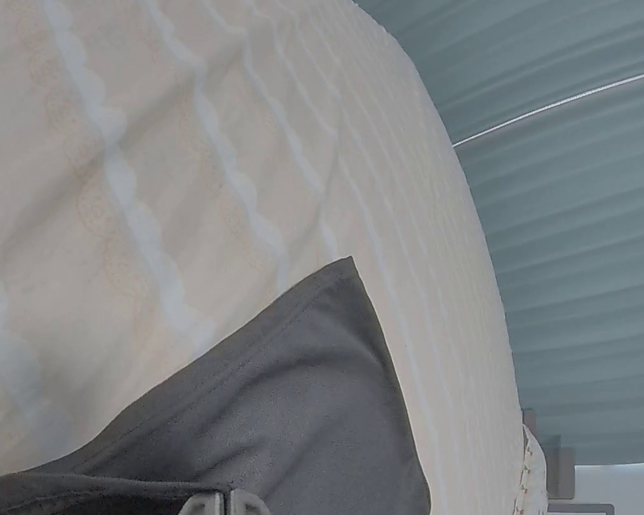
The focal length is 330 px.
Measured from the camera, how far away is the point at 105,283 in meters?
0.115

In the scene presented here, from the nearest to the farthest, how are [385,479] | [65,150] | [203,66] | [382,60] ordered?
[65,150]
[203,66]
[385,479]
[382,60]

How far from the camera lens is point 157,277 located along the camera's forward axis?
136mm

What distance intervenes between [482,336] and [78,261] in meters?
0.758

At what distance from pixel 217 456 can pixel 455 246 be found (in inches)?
24.31

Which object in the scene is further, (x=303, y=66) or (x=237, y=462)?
(x=303, y=66)

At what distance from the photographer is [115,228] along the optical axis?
4.94 inches

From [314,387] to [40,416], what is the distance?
0.151m

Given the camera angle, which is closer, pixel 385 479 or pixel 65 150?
pixel 65 150

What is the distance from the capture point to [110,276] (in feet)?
0.385

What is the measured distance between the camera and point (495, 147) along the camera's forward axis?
1.396 meters

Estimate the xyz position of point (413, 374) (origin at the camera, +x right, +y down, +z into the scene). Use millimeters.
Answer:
(100, 117, 336)

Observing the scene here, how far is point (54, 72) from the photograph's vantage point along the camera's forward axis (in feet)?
0.386

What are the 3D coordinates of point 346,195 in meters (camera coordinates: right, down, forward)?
(0.023, -0.056, 0.311)

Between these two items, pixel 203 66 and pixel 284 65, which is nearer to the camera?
pixel 203 66

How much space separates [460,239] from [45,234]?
73.7 centimetres

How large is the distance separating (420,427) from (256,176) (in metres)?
0.295

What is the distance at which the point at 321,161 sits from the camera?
288 millimetres

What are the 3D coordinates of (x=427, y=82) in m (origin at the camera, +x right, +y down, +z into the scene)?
(0.499, -0.782, 1.468)

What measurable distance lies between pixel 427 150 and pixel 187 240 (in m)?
0.672

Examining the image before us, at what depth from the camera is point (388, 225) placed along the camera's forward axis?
37.6cm

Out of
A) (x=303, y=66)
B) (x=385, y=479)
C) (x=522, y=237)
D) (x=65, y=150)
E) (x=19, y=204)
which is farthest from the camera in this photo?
(x=522, y=237)

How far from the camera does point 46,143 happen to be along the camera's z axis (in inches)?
4.20
